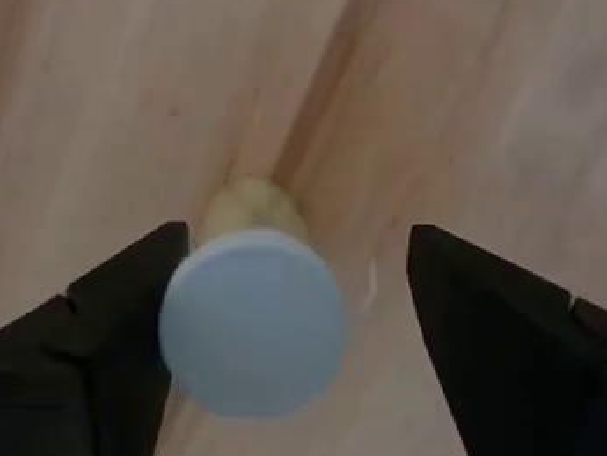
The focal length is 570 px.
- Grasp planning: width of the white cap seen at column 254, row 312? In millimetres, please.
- 27 millimeters
